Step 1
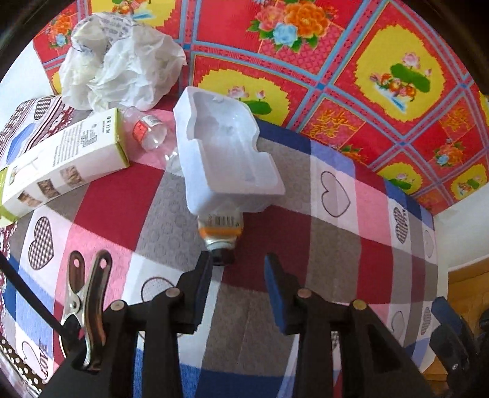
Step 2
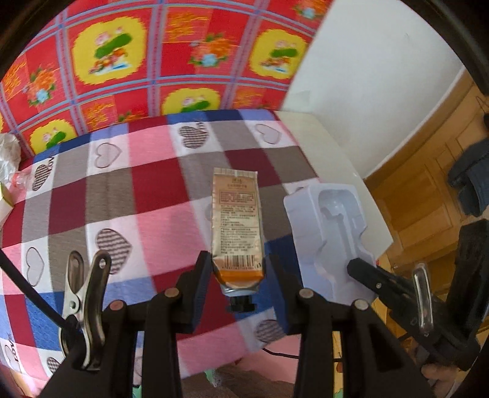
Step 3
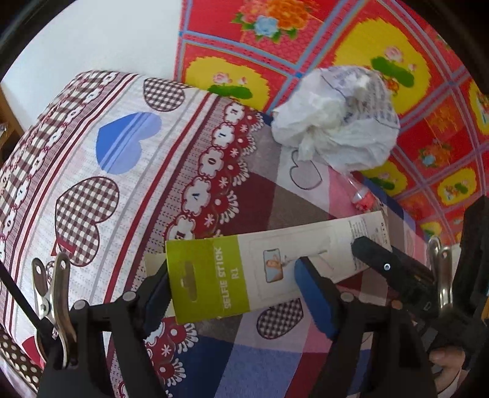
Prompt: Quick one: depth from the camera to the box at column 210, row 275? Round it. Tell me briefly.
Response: I'd estimate 10 centimetres.

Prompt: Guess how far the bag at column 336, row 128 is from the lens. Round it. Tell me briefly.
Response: 17 centimetres or so.

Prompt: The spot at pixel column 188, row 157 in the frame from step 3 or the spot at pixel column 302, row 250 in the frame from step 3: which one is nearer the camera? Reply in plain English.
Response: The spot at pixel column 302, row 250 in the frame from step 3, I think.

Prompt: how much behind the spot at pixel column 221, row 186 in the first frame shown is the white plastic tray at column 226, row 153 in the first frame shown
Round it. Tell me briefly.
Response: Looks like 4 centimetres.

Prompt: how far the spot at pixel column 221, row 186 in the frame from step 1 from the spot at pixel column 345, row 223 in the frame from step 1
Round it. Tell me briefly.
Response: Around 15 centimetres.

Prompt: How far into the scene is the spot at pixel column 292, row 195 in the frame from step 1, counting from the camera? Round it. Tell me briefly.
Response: Roughly 18 centimetres.

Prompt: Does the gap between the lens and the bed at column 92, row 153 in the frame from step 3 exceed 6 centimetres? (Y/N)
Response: Y

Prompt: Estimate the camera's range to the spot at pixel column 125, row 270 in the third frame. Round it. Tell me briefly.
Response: Its depth is about 13 centimetres.

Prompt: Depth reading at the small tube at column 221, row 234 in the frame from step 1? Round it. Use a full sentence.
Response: The camera is 14 centimetres from the small tube at column 221, row 234 in the frame from step 1.

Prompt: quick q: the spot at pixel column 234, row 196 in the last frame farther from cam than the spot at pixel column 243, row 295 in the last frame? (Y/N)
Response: Y

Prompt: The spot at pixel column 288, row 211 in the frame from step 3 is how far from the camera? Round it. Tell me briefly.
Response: Estimated at 19 centimetres.

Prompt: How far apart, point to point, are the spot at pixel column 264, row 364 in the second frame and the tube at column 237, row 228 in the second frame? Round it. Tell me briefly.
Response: My estimate is 105 centimetres.

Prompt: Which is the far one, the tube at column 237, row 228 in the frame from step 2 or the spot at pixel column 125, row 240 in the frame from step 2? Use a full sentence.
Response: It would be the spot at pixel column 125, row 240 in the frame from step 2.

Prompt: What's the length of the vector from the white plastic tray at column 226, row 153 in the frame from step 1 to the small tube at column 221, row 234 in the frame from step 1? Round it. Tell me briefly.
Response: The distance is about 7 centimetres.

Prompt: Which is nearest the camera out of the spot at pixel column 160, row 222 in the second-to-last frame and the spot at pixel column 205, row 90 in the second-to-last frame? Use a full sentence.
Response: The spot at pixel column 160, row 222 in the second-to-last frame is nearer.

